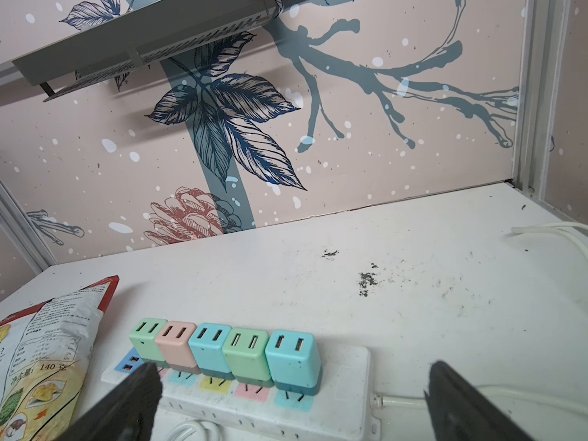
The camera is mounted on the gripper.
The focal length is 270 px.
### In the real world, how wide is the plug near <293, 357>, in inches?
Approximately 1.8 inches.

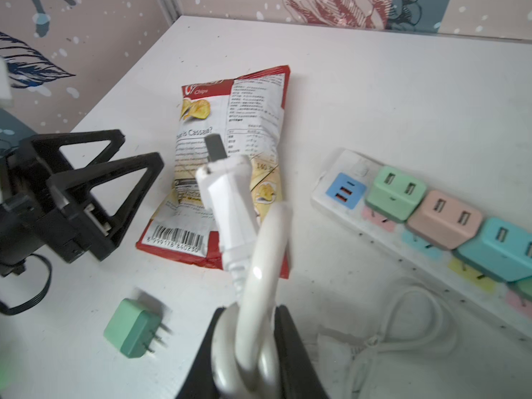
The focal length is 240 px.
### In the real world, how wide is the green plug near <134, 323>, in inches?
Approximately 2.0 inches.

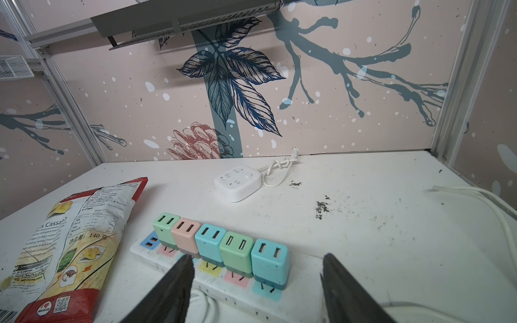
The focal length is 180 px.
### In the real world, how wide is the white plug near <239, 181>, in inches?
Approximately 3.9 inches.

